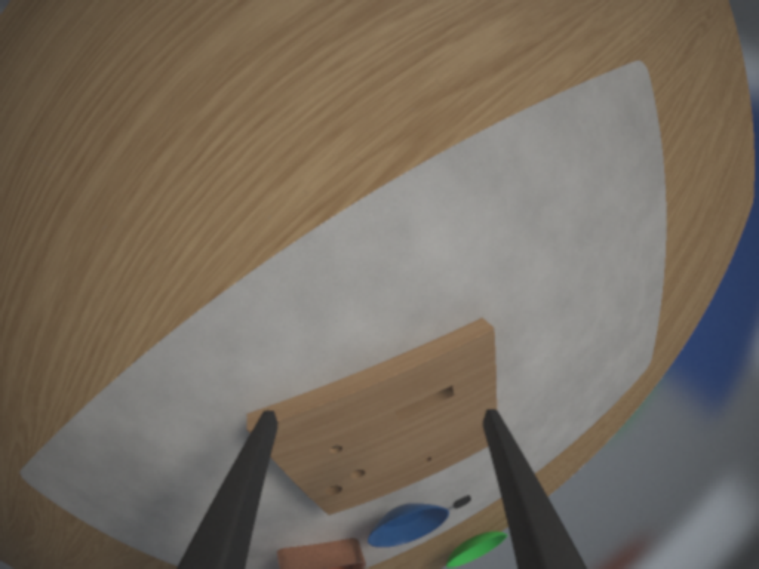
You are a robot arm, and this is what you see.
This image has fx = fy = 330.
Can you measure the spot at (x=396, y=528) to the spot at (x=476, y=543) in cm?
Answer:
20.4
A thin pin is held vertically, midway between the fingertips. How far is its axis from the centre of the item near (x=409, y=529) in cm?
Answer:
22.4
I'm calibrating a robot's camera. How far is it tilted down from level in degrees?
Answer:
60
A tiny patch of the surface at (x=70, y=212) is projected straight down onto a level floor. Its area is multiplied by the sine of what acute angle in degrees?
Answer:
90
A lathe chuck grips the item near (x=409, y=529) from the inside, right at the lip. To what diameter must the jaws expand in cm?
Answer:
8.2
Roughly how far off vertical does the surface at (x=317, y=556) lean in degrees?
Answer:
0
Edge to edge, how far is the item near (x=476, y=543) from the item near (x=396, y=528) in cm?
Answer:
17.2
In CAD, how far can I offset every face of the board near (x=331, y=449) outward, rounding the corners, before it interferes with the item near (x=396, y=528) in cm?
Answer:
3.7
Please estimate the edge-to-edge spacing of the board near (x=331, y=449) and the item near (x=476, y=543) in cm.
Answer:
28.4
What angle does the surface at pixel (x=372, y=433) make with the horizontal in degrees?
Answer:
0
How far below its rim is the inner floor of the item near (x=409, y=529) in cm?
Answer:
1.7
